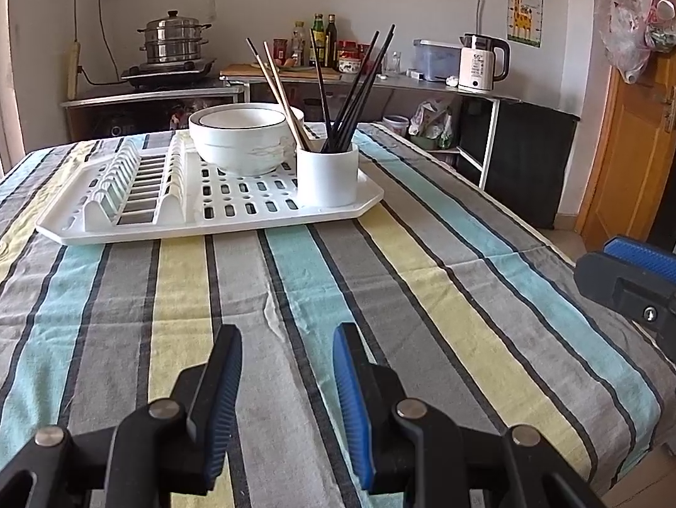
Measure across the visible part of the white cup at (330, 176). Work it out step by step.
Actual size: about 6.4 cm
Opposite edges: (297, 176), (357, 176)
Size in the image = 357 - 297 = 60 px
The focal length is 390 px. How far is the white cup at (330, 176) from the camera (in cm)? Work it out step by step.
Depth = focal length * actual size / size in the image = 390 * 6.4 / 60 = 41.6 cm
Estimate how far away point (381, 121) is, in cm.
181.6
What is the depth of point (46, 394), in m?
0.199
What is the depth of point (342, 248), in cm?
36.1
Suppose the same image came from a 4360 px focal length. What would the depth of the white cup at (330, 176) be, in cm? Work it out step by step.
Depth = focal length * actual size / size in the image = 4360 * 6.4 / 60 = 465.1 cm
